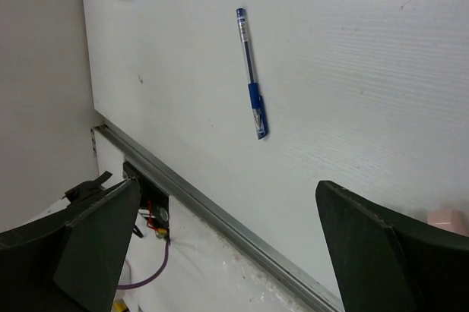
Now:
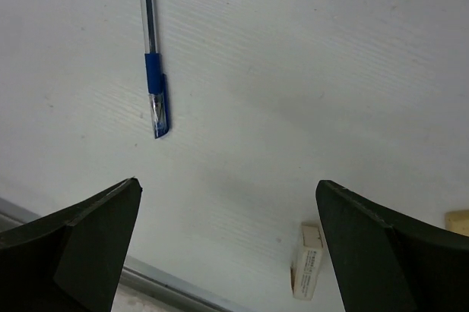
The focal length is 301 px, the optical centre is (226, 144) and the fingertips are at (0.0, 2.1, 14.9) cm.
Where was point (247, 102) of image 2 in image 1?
[311, 106]
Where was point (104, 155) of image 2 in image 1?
[236, 154]
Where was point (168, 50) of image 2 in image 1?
[262, 80]
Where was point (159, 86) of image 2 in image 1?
[257, 104]
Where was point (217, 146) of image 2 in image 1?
[297, 143]
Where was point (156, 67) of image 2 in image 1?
[255, 92]
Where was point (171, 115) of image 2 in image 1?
[267, 123]
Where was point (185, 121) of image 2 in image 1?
[276, 126]
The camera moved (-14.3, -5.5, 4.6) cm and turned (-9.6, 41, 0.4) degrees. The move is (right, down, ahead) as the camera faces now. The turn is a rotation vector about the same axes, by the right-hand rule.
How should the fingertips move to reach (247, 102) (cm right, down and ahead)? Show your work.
In image 1: (311, 106)
Lens distortion: small
Without the rotation = (311, 106) rotated by (9.6, -41, -0.4) degrees = (82, 47)
Disparity in x = 82 - 247 = -165 px
Pixels from centre = 82 - 226 = -144 px
Depth = (focal length · move right - pixels from centre · move ahead) / disparity = (301 · (-14.3) - (-144) · 4.6) / (-165) = (-4304.3 - (-662.4)) / (-165) = -3641.9 / (-165) = 22.1 cm
Right of the camera = (x - centre x) · depth / focal length = (247 - 226) · 22.1 / 301 = 1.5 cm
Down from the camera = (y - centre y) · depth / focal length = (102 - 144) · 22.1 / 301 = -3.1 cm
Offset = (right, down, depth) - fingertips = (1.5, -3.1, 22.1) - (0.0, 2.1, 14.9) = (1.5, -5.2, 7.2) cm
Between the fingers? no
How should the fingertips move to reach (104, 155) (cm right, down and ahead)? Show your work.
In image 1: (236, 154)
Lens distortion: small
Without the rotation = (236, 154) rotated by (9.6, -41, -0.4) degrees = (-21, 97)
Disparity in x = -21 - 104 = -125 px
Pixels from centre = -21 - 226 = -247 px
Depth = (focal length · move right - pixels from centre · move ahead) / disparity = (301 · (-14.3) - (-247) · 4.6) / (-125) = (-4304.3 - (-1136.2)) / (-125) = -3168.1 / (-125) = 25.3 cm
Right of the camera = (x - centre x) · depth / focal length = (104 - 226) · 25.3 / 301 = -10.3 cm
Down from the camera = (y - centre y) · depth / focal length = (155 - 144) · 25.3 / 301 = 0.9 cm
Offset = (right, down, depth) - fingertips = (-10.3, 0.9, 25.3) - (0.0, 2.1, 14.9) = (-10.3, -1.2, 10.4) cm
Between the fingers? no
